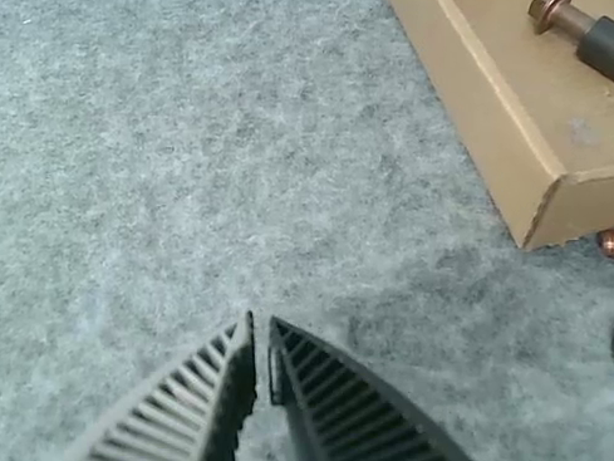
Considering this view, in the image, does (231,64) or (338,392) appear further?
(231,64)

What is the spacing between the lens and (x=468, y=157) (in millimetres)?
205

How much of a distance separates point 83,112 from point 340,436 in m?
0.189

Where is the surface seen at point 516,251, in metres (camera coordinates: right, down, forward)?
(0.069, 0.007, 0.185)

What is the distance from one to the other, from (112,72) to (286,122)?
0.266ft

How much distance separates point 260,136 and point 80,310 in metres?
0.090

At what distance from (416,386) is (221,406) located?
8.5 centimetres

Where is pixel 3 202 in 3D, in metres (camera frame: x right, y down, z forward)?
(-0.113, -0.010, 0.214)

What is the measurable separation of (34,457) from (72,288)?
2.14 inches

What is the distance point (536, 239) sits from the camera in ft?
0.580

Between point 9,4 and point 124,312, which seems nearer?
point 124,312

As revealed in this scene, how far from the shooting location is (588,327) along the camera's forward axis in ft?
0.561

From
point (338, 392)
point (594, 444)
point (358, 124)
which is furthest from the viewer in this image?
point (358, 124)

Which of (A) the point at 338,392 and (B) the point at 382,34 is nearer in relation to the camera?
(A) the point at 338,392

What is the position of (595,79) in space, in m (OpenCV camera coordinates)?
(0.112, -0.059, 0.220)

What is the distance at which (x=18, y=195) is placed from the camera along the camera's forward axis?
0.215 metres

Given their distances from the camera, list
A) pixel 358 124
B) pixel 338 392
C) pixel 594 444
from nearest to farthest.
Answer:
pixel 338 392 → pixel 594 444 → pixel 358 124

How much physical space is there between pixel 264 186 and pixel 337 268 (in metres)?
0.043

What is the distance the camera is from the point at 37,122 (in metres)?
0.232

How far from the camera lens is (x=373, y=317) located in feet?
0.585

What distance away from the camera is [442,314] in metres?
0.177

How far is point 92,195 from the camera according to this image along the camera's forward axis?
0.212 meters

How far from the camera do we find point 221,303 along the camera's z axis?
0.604 feet
